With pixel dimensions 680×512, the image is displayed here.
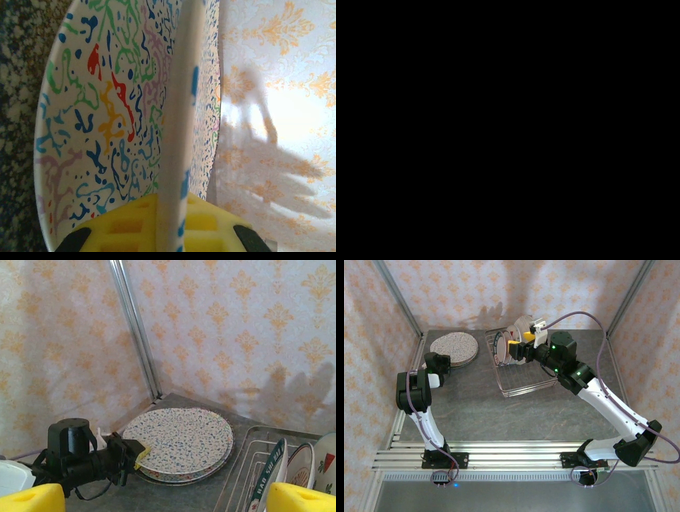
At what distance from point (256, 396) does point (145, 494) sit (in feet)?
1.150

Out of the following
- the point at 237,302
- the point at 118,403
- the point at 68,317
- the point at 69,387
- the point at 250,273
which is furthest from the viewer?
the point at 118,403

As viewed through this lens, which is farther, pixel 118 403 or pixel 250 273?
pixel 118 403

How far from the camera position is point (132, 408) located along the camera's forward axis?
0.901 meters

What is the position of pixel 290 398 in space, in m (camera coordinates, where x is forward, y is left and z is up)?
(0.601, -0.274, -0.029)

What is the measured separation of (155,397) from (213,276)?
1.566ft

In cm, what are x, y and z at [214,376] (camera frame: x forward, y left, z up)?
(73.1, -12.5, 2.7)

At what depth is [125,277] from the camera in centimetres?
74.9

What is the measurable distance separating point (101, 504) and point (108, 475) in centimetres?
11.8

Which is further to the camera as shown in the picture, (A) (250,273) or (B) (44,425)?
(B) (44,425)

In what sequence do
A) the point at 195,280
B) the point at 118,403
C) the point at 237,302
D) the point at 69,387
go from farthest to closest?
the point at 118,403
the point at 69,387
the point at 195,280
the point at 237,302

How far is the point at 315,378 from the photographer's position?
53.7 cm

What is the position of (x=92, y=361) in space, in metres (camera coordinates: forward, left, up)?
(0.756, 0.214, 0.068)

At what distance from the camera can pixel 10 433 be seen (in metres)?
0.639

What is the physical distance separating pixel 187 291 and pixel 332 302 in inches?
12.21

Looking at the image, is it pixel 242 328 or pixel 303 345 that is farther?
pixel 242 328

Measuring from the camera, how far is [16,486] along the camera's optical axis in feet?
1.234

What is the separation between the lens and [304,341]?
1.687 feet

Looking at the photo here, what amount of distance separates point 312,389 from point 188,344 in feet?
1.069

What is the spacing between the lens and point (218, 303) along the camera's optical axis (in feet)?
1.974

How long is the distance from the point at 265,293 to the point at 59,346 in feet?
1.622

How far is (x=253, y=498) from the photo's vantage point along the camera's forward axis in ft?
1.622

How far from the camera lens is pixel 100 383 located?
79.1 centimetres
